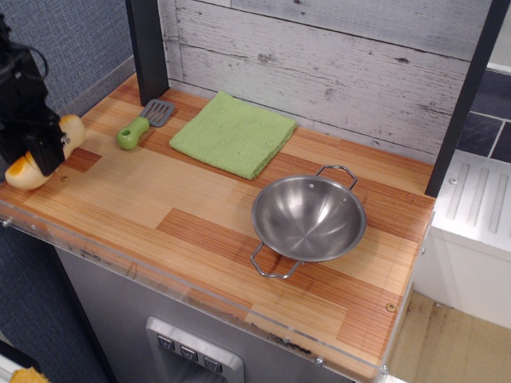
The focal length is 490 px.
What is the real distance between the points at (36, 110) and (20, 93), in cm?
1.8
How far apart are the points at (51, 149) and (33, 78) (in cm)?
6.5
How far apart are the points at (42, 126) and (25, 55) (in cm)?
6.0
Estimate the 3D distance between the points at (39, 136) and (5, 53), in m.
0.073
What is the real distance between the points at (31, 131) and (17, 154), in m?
0.056
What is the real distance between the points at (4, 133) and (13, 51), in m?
0.080
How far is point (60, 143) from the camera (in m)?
0.420
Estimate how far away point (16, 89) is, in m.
0.407
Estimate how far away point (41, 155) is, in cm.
42.9
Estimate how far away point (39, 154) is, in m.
0.427
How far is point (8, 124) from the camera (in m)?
0.438
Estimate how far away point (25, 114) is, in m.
0.415
